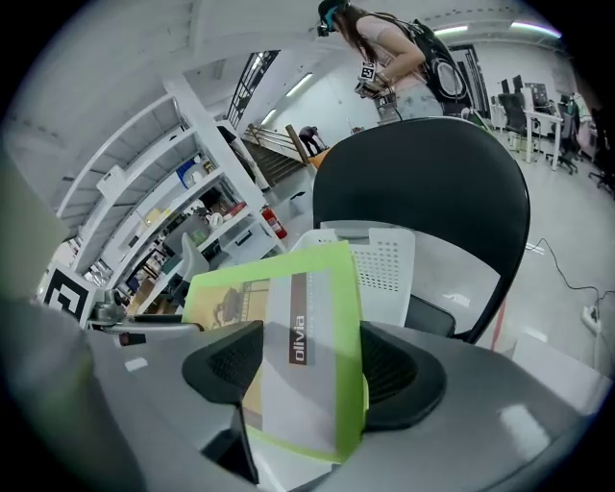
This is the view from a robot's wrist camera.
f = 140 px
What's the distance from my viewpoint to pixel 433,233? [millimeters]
189 mm
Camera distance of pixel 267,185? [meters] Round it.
3.45 m
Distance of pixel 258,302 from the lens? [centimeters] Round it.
11 cm
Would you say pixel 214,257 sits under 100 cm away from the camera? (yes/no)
No
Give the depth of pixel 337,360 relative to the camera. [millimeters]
77 mm
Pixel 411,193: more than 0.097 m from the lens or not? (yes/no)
Yes
